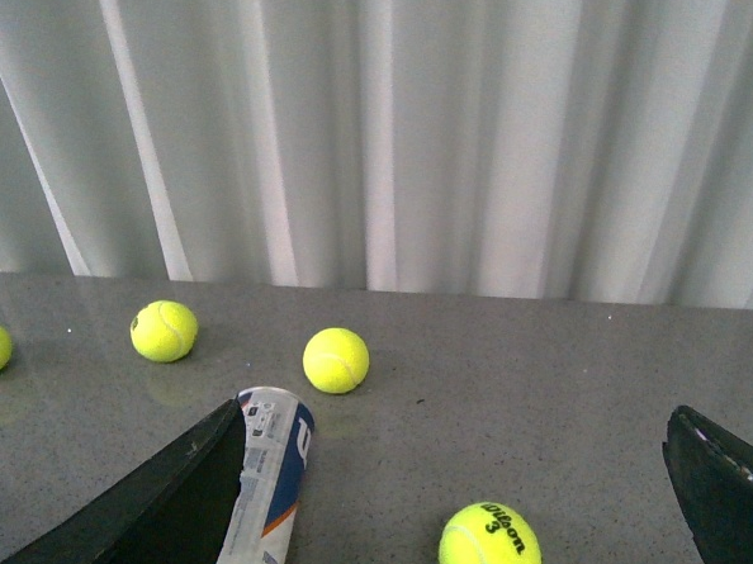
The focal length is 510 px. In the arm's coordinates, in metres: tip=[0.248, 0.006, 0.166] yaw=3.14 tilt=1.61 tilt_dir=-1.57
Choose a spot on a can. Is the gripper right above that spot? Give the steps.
Can: at (266, 480)
Spot straight below the gripper: below the image
Offset right in the image ~ -0.109 m
Offset up in the image ~ 0.173 m
Image right, in the arm's axes = (cos(yaw), sin(yaw)) = (cos(3.14), sin(3.14)) = (-1.000, 0.002)
Image up, in the arm's axes = (-sin(yaw), cos(yaw)) = (-0.002, -1.000)
Move = offset right * image right + offset up * image up = -0.109 * (-1.000, 0.002) + 0.173 * (-0.002, -1.000) = (0.109, -0.173) m
Target = tip + move = (0.248, 0.006) + (0.109, -0.173) = (0.357, -0.167) m
Distance to move = sqrt(0.109**2 + (-0.173)**2) = 0.204 m
Lined up (within 0.02 m)? 0.204 >= 0.02, so no
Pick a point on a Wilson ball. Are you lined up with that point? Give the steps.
Wilson ball: at (491, 551)
Spot straight below the gripper: below the image
Offset right in the image ~ 0.040 m
Offset up in the image ~ 0.122 m
Image right, in the arm's axes = (cos(yaw), sin(yaw)) = (cos(3.14), sin(3.14)) = (-1.000, 0.002)
Image up, in the arm's axes = (-sin(yaw), cos(yaw)) = (-0.002, -1.000)
Move = offset right * image right + offset up * image up = 0.040 * (-1.000, 0.002) + 0.122 * (-0.002, -1.000) = (-0.040, -0.122) m
Target = tip + move = (0.248, 0.006) + (-0.040, -0.122) = (0.208, -0.116) m
Distance to move = sqrt((-0.040)**2 + (-0.122)**2) = 0.128 m
Lined up (within 0.02 m)? 0.128 >= 0.02, so no
